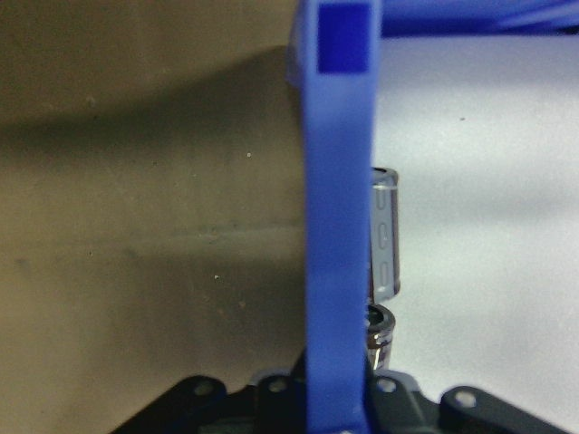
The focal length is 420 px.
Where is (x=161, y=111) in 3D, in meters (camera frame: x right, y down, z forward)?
(-0.063, -0.052, 0.208)

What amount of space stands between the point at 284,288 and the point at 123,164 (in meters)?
0.113

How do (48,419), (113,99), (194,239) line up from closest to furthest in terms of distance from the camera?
(113,99) → (194,239) → (48,419)

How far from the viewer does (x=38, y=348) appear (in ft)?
0.810

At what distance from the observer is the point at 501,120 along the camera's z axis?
0.703 feet

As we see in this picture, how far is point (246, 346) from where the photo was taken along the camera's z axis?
0.865 ft

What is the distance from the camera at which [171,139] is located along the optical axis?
0.213 m

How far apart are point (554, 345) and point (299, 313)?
169 mm

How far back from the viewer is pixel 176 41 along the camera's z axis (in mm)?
198

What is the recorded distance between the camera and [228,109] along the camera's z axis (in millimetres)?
211

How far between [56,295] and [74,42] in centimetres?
13.6

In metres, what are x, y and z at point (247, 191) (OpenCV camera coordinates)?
(-0.023, -0.014, 0.228)

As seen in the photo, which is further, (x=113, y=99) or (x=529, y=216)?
(x=529, y=216)

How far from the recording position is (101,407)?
0.877ft

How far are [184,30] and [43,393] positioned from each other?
0.230m

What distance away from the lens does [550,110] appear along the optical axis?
0.705ft

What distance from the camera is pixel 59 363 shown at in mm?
252

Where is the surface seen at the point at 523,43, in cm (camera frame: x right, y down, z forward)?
(11.4, -8.4, 20.3)

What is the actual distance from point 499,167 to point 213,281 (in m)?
0.171

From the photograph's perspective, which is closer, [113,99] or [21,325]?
[113,99]

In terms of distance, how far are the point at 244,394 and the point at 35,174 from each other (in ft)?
0.555

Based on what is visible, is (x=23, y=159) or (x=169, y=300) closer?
(x=23, y=159)

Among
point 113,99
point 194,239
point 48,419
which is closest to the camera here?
point 113,99
